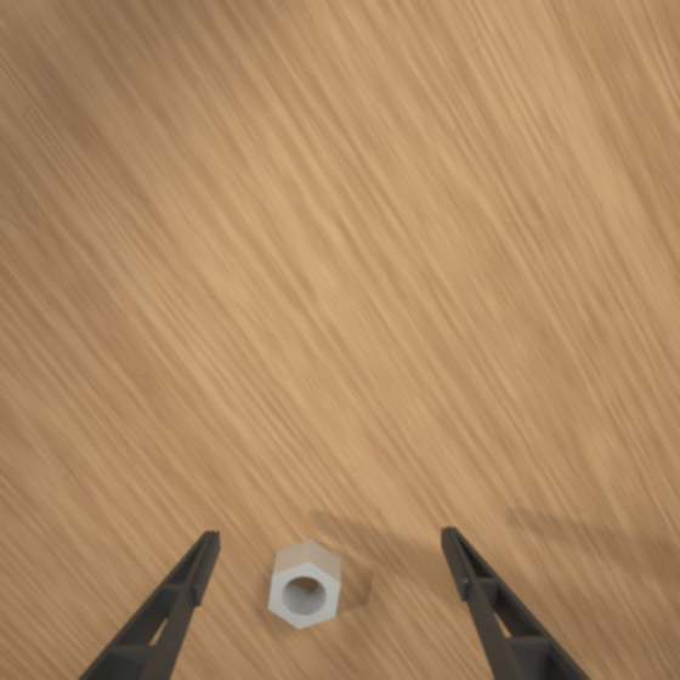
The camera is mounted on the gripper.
Prompt: Which is further off, the surface at (x=327, y=651) or the surface at (x=543, y=326)? Answer in a sentence.
Response: The surface at (x=327, y=651) is the more distant one.

Prompt: Guess how far the nut at (x=300, y=599) is from the lens. Tell me briefly.
Response: Roughly 17.8 cm from the viewpoint.

Prompt: i need the depth for the surface at (x=196, y=293)
Tell me briefly.
Response: Somewhere near 16.0 cm.

